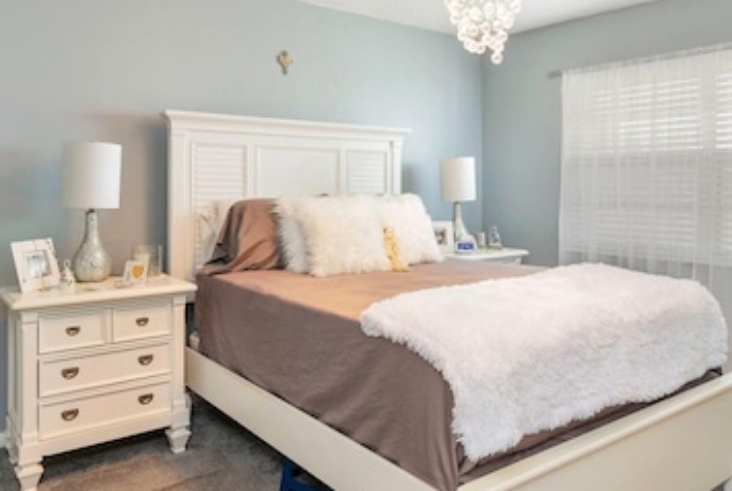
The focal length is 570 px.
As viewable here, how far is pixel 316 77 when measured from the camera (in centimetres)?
370

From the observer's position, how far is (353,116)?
3902 mm

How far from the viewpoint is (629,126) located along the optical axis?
3664mm

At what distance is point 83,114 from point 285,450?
1953mm

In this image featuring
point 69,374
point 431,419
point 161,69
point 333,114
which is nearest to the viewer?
point 431,419

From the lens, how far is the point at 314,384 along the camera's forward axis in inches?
81.8

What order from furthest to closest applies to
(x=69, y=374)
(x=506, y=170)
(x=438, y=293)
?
(x=506, y=170)
(x=69, y=374)
(x=438, y=293)

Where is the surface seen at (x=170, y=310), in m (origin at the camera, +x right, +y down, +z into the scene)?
(-0.92, 0.29, 2.72)

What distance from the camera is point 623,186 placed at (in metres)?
3.73

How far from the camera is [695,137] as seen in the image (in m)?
3.39

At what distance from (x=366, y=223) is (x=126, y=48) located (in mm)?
1602

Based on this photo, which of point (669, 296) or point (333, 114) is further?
point (333, 114)

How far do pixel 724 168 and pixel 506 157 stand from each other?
62.3 inches

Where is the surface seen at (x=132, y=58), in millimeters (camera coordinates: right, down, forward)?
(-1267, -1021, 2996)

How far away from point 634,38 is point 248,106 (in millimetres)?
2582

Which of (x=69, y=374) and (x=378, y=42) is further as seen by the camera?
(x=378, y=42)

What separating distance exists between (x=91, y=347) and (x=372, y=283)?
4.09ft

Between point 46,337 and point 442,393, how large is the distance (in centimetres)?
175

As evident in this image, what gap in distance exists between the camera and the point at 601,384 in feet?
6.00

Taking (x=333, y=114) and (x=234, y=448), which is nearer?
(x=234, y=448)

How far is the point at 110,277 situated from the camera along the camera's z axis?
2836 mm

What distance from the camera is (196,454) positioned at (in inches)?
107

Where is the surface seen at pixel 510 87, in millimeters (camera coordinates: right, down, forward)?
(1158, -1275, 4435)
